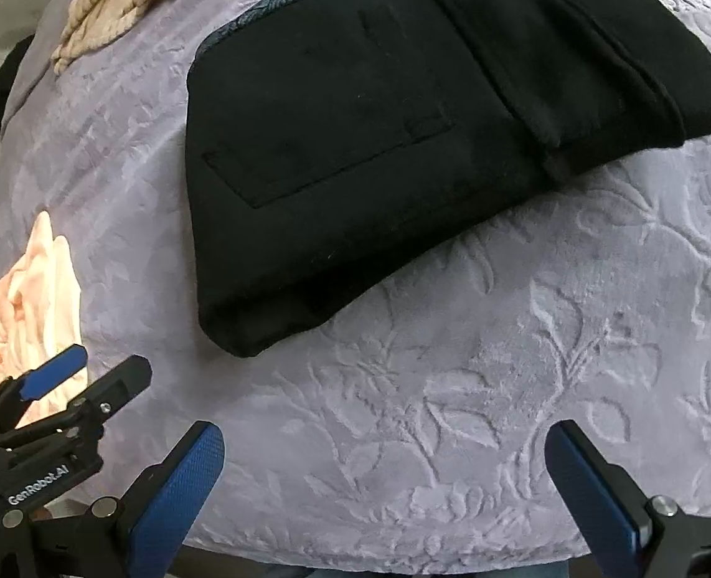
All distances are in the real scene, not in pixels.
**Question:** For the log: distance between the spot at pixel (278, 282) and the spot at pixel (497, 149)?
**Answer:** 107 millimetres.

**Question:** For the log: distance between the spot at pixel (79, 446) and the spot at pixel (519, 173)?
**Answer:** 200 millimetres.

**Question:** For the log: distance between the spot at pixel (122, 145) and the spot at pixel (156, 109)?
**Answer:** 59 millimetres.

